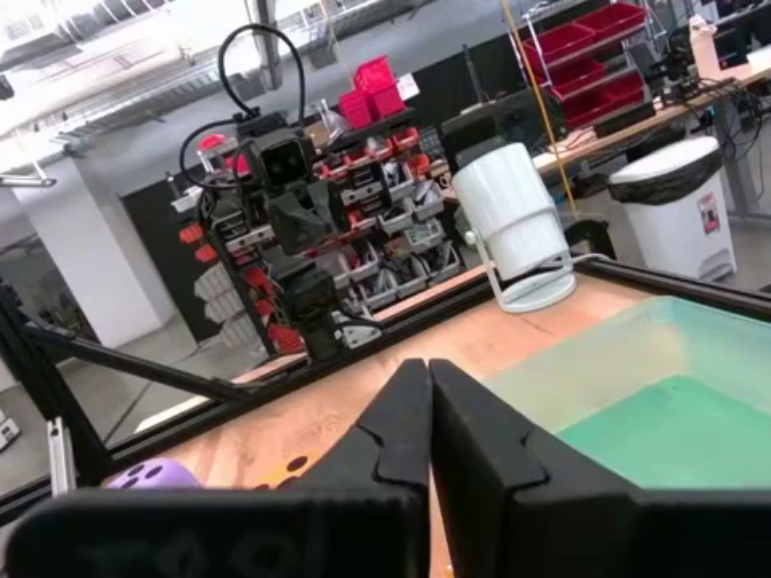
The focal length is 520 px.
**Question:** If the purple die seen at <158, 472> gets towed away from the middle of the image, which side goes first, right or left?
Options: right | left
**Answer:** left

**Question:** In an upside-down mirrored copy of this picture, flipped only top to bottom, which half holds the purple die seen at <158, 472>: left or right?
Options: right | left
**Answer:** left

